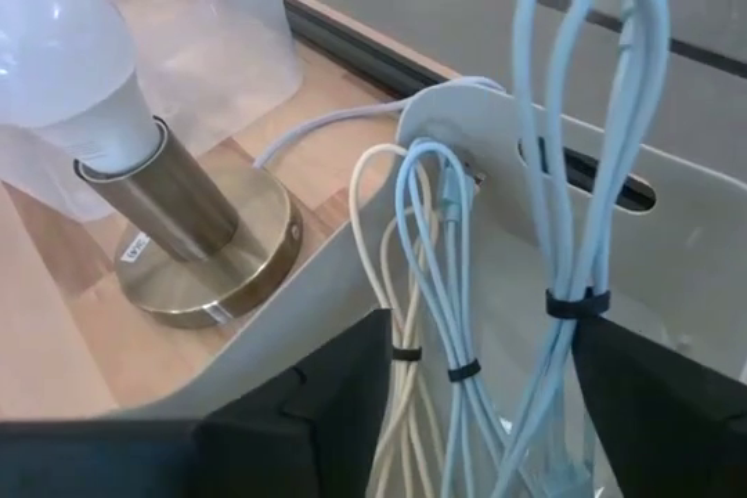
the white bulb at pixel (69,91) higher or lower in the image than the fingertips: higher
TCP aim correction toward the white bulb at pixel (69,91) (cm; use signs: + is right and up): (-13.1, +5.3)
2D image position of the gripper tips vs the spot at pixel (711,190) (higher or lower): lower
